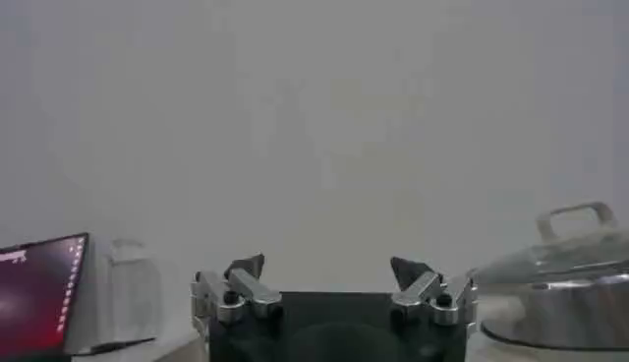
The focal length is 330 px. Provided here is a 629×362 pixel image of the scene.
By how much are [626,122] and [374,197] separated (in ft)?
1.63

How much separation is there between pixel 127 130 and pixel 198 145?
0.559 ft

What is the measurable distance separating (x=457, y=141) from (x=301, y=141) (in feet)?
1.06

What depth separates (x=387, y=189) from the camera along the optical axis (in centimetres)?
66.0

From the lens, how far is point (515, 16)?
679 millimetres

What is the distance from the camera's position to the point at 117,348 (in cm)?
53.2

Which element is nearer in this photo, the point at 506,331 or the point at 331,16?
the point at 506,331

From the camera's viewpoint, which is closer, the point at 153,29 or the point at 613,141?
the point at 613,141

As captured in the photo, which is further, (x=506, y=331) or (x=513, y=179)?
(x=513, y=179)

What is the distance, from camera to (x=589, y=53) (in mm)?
641

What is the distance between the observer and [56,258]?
677 mm

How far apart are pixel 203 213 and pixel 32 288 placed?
37.7 cm

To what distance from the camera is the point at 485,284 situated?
0.39 metres

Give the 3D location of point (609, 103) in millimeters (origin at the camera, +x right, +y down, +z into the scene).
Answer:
(578, -151, 627)

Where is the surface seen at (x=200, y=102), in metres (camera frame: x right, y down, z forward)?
(-0.243, -0.171, 0.705)

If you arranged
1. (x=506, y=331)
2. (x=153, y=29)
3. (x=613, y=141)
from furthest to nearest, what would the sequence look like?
(x=153, y=29)
(x=613, y=141)
(x=506, y=331)

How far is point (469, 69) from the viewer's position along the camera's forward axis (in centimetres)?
66.8

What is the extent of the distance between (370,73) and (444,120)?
0.606 feet

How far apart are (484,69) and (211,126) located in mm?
583

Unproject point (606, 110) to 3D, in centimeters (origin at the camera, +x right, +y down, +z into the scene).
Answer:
(57.2, -13.7, 62.6)

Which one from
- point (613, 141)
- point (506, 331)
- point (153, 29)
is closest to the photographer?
point (506, 331)

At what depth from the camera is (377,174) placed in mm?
665

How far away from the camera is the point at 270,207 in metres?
0.67
